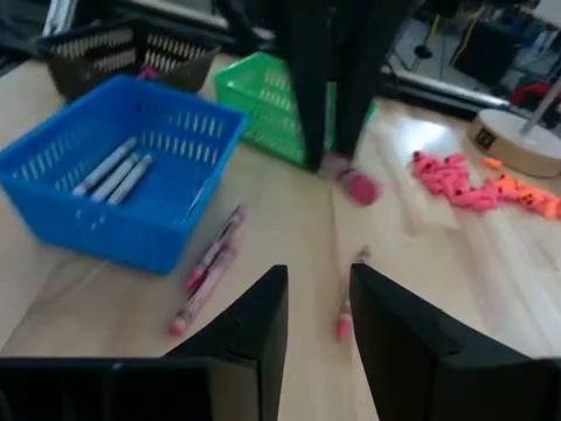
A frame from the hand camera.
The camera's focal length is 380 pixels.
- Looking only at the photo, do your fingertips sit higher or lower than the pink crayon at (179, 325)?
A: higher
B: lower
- A
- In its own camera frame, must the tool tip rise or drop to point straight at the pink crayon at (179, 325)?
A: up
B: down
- B
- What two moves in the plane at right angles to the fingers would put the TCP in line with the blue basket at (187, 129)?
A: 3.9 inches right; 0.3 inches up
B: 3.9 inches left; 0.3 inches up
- B
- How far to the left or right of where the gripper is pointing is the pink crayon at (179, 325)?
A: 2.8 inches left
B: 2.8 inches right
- A
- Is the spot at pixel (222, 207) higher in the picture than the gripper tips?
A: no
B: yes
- B
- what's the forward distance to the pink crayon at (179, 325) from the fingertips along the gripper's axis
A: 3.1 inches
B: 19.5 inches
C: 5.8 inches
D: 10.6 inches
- A
